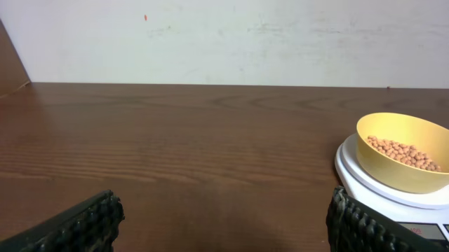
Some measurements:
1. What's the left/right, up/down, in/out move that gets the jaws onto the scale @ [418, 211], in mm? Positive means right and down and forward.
[+218, +126, +117]
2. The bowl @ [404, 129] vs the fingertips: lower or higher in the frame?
higher
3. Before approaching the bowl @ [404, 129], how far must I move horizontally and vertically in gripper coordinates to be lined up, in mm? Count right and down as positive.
[+248, +70]
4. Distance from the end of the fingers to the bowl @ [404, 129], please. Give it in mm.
332
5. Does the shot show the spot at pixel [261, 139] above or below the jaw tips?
above
